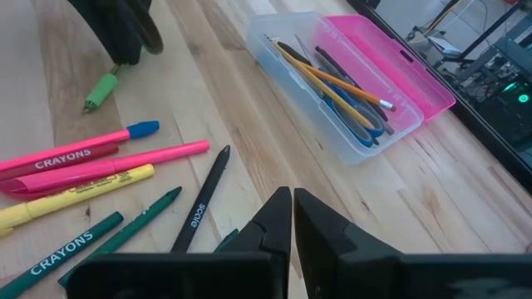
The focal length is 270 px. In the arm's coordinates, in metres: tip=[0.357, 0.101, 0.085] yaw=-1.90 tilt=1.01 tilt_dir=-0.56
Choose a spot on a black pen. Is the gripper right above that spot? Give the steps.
Black pen: pixel (185, 237)
Going straight down, the gripper lands at: (229, 258)
Offset right in the image ≈ -0.034 m
Offset up in the image ≈ 0.009 m
Image right, in the arm's axes = (cos(yaw), sin(yaw)) = (cos(-1.90), sin(-1.90)) = (-0.323, -0.946)
Image up, in the arm's axes = (-sin(yaw), cos(yaw)) = (0.946, -0.323)
Move = offset right × image right + offset up × image up = -0.034 × (-0.323, -0.946) + 0.009 × (0.946, -0.323) = (0.019, 0.029) m
New position = tip + move = (0.357, 0.101) + (0.019, 0.029) = (0.376, 0.130) m
Length of the move = √(0.019² + 0.029²) = 0.035 m
Lined up (within 0.02 m)? 0.035 ≥ 0.02, so no
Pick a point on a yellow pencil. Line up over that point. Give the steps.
Yellow pencil: pixel (312, 77)
Going straight down, the gripper lands at: (229, 258)
Offset right in the image ≈ 0.076 m
Offset up in the image ≈ 0.200 m
Image right, in the arm's axes = (cos(yaw), sin(yaw)) = (cos(-1.90), sin(-1.90)) = (-0.323, -0.946)
Image up, in the arm's axes = (-sin(yaw), cos(yaw)) = (0.946, -0.323)
Move = offset right × image right + offset up × image up = 0.076 × (-0.323, -0.946) + 0.200 × (0.946, -0.323) = (0.165, -0.136) m
New position = tip + move = (0.357, 0.101) + (0.165, -0.136) = (0.522, -0.035) m
Length of the move = √(0.165² + (-0.136)²) = 0.214 m
Lined up before the move (within 0.02 m)? 0.214 ≥ 0.02, so no
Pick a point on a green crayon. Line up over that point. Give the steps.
Green crayon: pixel (30, 277)
Going straight down, the gripper lands at: (229, 258)
Offset right in the image ≈ -0.110 m
Offset up in the image ≈ -0.022 m
Image right, in the arm's axes = (cos(yaw), sin(yaw)) = (cos(-1.90), sin(-1.90)) = (-0.323, -0.946)
Image up, in the arm's axes = (-sin(yaw), cos(yaw)) = (0.946, -0.323)
Move = offset right × image right + offset up × image up = -0.110 × (-0.323, -0.946) + (-0.022) × (0.946, -0.323) = (0.015, 0.111) m
New position = tip + move = (0.357, 0.101) + (0.015, 0.111) = (0.372, 0.212) m
Length of the move = √(0.015² + 0.111²) = 0.112 m
Lined up before the move (within 0.02 m)? 0.112 ≥ 0.02, so no
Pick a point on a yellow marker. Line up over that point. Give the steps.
Yellow marker: pixel (21, 213)
Going straight down, the gripper lands at: (229, 258)
Offset right in the image ≈ -0.128 m
Offset up in the image ≈ 0.011 m
Image right, in the arm's axes = (cos(yaw), sin(yaw)) = (cos(-1.90), sin(-1.90)) = (-0.323, -0.946)
Image up, in the arm's axes = (-sin(yaw), cos(yaw)) = (0.946, -0.323)
Move = offset right × image right + offset up × image up = -0.128 × (-0.323, -0.946) + 0.011 × (0.946, -0.323) = (0.052, 0.118) m
New position = tip + move = (0.357, 0.101) + (0.052, 0.118) = (0.409, 0.219) m
Length of the move = √(0.052² + 0.118²) = 0.129 m
Lined up before the move (within 0.02 m)? 0.129 ≥ 0.02, so no
